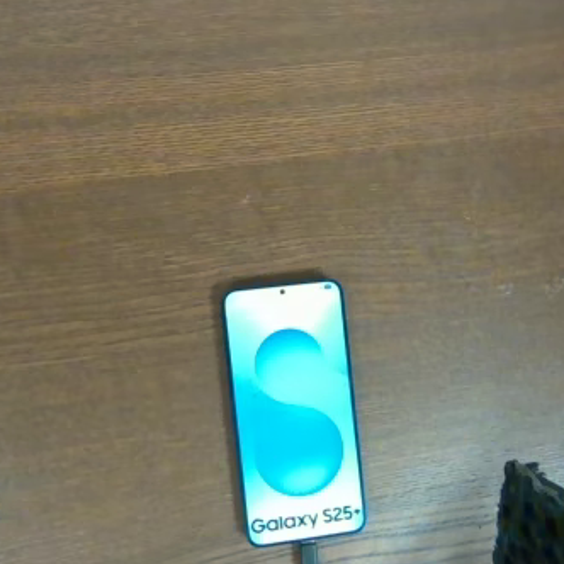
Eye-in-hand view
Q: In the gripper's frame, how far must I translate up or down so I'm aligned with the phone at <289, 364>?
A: down by 11.2 centimeters
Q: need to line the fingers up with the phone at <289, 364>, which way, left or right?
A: right
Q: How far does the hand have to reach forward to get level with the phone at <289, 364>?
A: 21.6 centimeters
